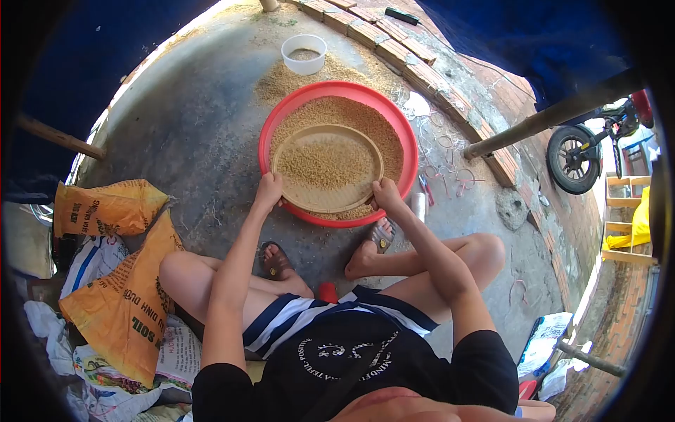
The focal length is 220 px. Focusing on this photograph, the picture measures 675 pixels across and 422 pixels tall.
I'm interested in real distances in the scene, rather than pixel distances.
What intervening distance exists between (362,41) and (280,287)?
1.047 metres

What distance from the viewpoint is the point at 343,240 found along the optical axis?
0.696 m

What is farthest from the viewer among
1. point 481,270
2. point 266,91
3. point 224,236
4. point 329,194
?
point 266,91

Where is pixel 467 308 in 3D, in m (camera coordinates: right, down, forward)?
(0.215, 0.162, 0.278)

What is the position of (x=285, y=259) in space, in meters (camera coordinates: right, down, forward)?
(-0.153, 0.151, 0.639)

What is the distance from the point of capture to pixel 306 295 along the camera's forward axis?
595 millimetres

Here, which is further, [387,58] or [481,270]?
[387,58]

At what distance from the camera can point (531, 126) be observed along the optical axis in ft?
1.267

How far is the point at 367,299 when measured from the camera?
484 mm

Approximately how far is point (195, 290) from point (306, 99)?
0.628 metres

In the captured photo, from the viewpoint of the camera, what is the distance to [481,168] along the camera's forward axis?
76.3 cm

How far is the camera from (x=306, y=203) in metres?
0.479

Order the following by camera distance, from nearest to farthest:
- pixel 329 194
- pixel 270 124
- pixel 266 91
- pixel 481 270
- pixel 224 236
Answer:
pixel 481 270
pixel 329 194
pixel 270 124
pixel 224 236
pixel 266 91

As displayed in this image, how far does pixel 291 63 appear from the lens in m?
0.715

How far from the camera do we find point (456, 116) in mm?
739

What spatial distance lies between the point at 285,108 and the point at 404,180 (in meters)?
0.427

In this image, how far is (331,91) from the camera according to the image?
0.650 metres

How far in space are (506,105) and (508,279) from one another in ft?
3.028

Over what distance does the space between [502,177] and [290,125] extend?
884mm

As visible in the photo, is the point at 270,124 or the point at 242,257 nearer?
the point at 242,257

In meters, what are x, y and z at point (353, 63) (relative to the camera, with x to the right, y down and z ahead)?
(0.079, -0.642, 0.786)

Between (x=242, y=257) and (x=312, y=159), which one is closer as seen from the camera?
(x=242, y=257)

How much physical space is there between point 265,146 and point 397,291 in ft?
1.698
